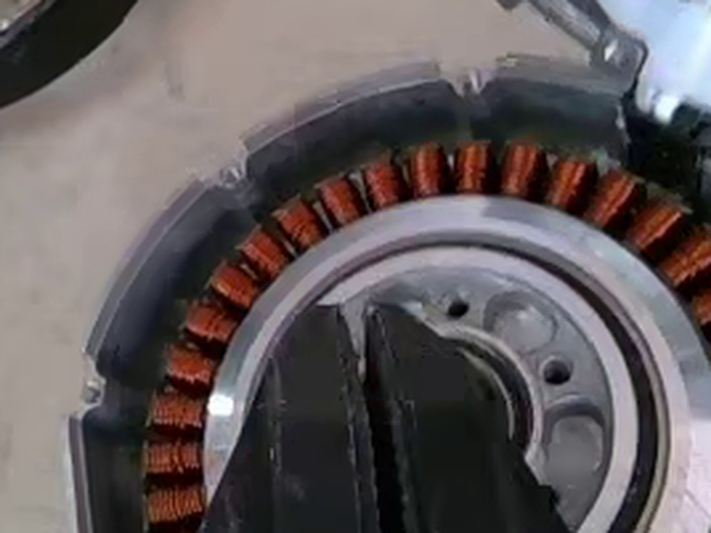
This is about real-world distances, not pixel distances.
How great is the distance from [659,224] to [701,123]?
0.49 inches

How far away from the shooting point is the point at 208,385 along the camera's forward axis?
0.433 ft

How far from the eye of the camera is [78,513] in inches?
4.79

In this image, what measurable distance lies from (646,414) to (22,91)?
0.114m

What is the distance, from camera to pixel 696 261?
0.400ft

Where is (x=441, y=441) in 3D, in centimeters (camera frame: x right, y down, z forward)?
(0.6, 1.3, 7.9)

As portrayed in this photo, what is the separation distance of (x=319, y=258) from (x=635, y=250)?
0.037 m

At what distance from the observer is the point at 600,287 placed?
12.2 cm

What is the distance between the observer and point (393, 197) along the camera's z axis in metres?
0.136

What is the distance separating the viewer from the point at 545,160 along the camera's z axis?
13.4 centimetres

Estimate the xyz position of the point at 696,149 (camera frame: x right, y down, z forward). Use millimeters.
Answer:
(38, -13, 123)

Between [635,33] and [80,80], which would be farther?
[80,80]

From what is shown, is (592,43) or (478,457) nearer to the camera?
(478,457)

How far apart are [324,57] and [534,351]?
7.5 cm

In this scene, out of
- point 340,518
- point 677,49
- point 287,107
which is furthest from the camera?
point 287,107

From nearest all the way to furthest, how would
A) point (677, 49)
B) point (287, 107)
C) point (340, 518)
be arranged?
point (340, 518) < point (677, 49) < point (287, 107)

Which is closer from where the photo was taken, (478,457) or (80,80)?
(478,457)

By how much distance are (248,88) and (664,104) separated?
78mm

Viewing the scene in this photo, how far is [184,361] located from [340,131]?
0.121ft

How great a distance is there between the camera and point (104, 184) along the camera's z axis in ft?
0.582

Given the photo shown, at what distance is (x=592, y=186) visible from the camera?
13.1cm

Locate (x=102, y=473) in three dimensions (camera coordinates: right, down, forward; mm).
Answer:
(-31, 25, 127)

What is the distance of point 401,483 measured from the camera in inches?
3.06
